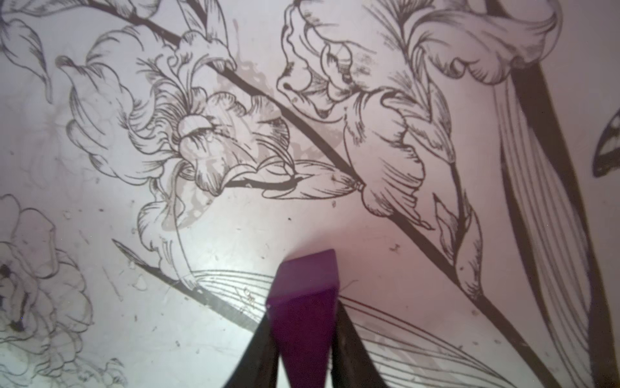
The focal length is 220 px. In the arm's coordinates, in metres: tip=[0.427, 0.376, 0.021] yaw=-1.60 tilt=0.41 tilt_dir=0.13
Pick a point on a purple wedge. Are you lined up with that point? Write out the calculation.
Purple wedge: at (305, 282)
Where the gripper would land: (306, 314)
Offset right in the picture ≈ 0.000 m
Offset up in the picture ≈ 0.021 m
Picture right, in the arm's axes = (cos(yaw), sin(yaw)) = (cos(-1.60), sin(-1.60)) = (-0.029, -1.000)
Picture up, in the arm's axes = (-sin(yaw), cos(yaw)) = (1.000, -0.029)
Move = offset right × picture right + offset up × picture up = 0.000 × (-0.029, -1.000) + 0.021 × (1.000, -0.029) = (0.021, -0.001) m
New position = tip + move = (0.427, 0.376) + (0.021, -0.001) = (0.448, 0.375) m
Length of the move = √(0.021² + (-0.001)²) = 0.021 m
Lined up (within 0.02 m)? 0.021 ≥ 0.02, so no
